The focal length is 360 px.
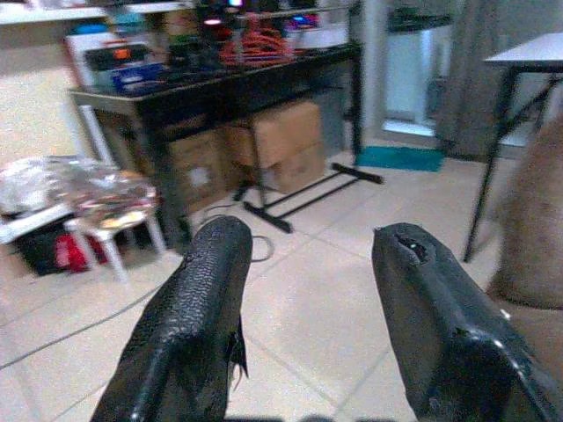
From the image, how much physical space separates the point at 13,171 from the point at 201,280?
66.77 inches

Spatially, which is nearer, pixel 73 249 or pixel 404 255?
pixel 404 255

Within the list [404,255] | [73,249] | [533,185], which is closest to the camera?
[404,255]

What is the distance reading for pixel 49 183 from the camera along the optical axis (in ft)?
4.628

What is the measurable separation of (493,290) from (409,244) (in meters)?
0.749

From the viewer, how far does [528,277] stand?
60.9cm

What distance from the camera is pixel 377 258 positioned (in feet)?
0.333

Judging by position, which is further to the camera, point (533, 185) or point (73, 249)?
point (73, 249)

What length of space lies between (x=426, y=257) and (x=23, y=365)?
140.8cm

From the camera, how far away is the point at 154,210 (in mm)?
1354

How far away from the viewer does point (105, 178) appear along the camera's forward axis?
47.76 inches

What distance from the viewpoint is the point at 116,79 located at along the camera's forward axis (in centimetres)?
141.2

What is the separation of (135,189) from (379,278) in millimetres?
1326

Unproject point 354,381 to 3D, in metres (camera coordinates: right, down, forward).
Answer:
(0.178, 0.452, 0.947)

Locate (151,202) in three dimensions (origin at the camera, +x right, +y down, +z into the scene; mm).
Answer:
(-504, -32, 1336)

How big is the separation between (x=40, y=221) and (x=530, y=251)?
1.574m

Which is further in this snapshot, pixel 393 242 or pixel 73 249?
pixel 73 249

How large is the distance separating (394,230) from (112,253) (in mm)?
1409

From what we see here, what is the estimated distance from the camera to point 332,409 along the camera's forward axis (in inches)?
35.34

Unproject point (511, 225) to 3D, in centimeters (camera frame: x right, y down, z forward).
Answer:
(38.4, 2.4, 61.1)

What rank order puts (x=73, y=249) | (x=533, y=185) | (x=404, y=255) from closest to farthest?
(x=404, y=255) → (x=533, y=185) → (x=73, y=249)

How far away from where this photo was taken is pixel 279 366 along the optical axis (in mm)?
1008

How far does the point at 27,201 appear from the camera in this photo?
1395mm
